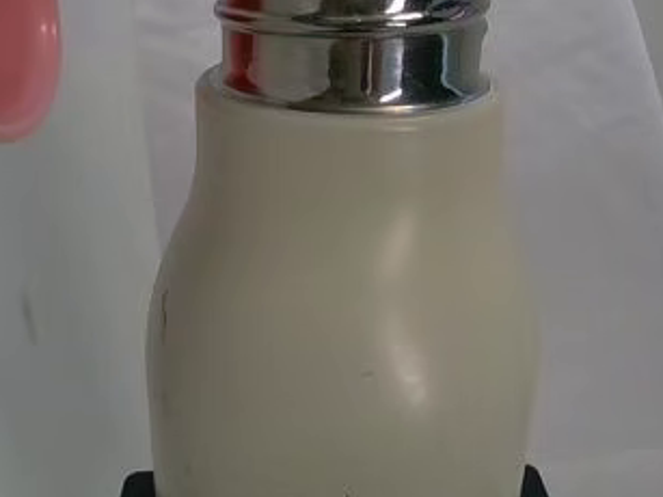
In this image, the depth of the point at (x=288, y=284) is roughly 120 millimetres.
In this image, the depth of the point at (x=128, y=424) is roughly 386 millimetres.
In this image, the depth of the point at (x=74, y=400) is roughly 333 millimetres.
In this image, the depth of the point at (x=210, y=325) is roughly 125 millimetres.
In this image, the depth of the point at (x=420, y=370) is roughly 122 millimetres.
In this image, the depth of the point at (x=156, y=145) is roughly 556 millimetres.
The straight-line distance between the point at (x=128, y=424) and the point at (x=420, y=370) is 290 millimetres.
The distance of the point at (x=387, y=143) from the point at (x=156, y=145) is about 462 millimetres.
